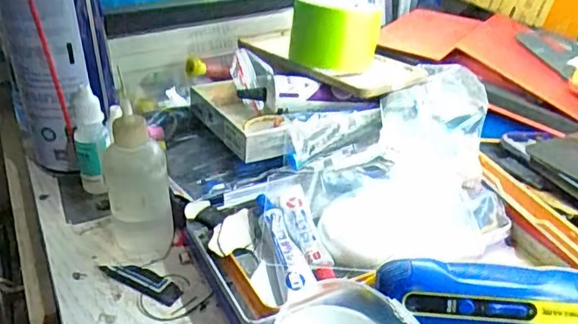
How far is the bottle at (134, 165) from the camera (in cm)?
33.9
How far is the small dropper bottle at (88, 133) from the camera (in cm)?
39.1
